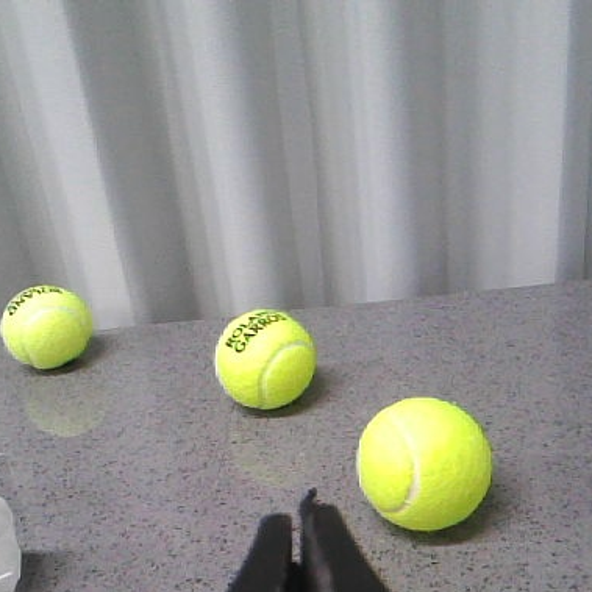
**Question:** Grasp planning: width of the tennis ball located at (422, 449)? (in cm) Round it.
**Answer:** 7 cm.

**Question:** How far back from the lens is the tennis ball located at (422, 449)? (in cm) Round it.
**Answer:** 36 cm.

